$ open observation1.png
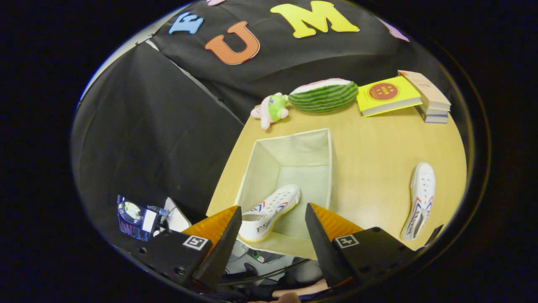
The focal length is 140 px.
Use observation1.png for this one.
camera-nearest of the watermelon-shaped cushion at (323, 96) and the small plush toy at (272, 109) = watermelon-shaped cushion
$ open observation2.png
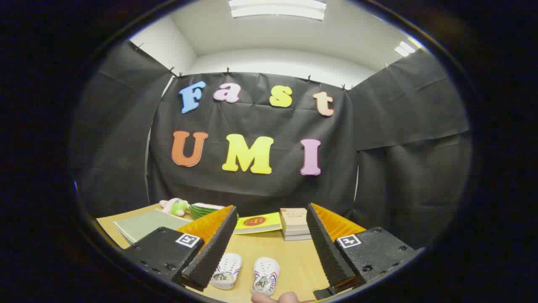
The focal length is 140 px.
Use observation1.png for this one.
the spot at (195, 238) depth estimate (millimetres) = 63
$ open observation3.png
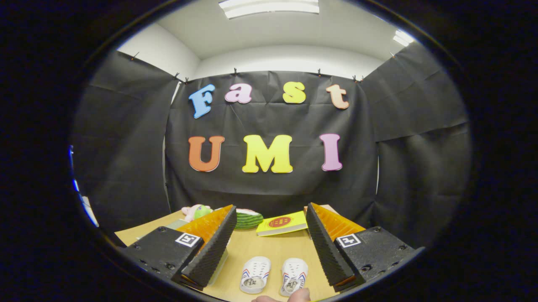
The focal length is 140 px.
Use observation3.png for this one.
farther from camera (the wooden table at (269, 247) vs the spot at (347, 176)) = spot at (347, 176)
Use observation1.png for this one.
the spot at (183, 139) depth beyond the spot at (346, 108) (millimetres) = 327
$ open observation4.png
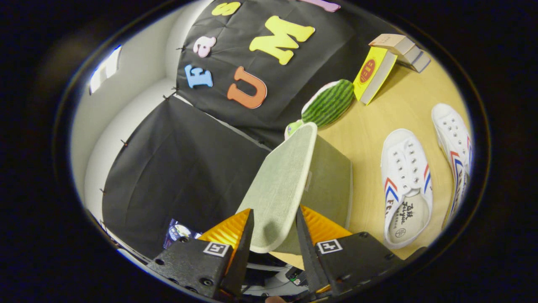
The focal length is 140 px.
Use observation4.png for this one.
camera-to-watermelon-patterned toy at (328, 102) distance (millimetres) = 461
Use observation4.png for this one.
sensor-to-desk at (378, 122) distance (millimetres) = 281
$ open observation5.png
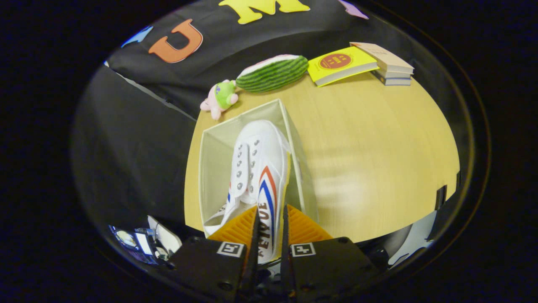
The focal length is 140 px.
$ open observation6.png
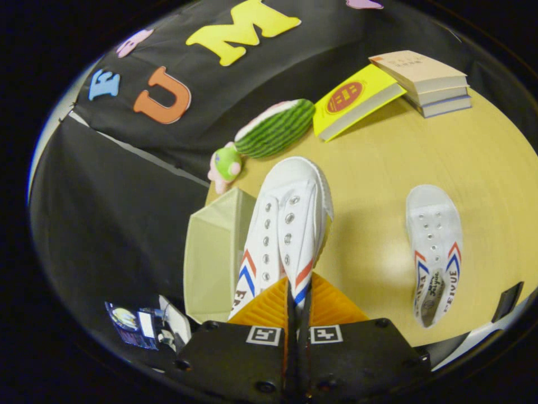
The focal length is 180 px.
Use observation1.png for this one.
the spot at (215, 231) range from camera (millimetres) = 85
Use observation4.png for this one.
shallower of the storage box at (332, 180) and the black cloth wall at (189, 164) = storage box
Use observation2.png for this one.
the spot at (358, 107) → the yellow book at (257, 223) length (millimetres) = 1275
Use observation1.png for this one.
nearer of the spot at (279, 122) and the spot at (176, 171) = spot at (279, 122)
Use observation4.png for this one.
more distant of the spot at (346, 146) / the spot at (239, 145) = spot at (239, 145)
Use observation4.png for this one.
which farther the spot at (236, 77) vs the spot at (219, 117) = spot at (219, 117)
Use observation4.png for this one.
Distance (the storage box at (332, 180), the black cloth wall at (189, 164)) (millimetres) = 1039
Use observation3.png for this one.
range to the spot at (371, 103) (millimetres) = 865
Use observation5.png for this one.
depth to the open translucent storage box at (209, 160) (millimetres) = 273
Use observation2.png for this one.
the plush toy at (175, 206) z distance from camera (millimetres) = 579
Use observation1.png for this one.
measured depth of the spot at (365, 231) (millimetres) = 65
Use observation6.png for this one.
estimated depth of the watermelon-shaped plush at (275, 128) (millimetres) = 464
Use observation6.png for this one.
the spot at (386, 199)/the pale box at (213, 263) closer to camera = spot at (386, 199)
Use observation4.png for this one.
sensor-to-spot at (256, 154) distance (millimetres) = 1171
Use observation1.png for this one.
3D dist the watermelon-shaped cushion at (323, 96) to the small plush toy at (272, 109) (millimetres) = 233
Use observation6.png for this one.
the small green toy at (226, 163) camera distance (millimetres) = 632
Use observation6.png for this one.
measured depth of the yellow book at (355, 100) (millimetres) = 327
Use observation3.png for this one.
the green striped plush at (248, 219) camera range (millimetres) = 637
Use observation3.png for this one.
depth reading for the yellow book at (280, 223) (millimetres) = 626
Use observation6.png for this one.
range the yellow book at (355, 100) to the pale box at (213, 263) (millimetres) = 570
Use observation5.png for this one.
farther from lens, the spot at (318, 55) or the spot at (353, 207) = spot at (318, 55)
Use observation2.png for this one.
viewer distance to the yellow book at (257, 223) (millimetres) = 620
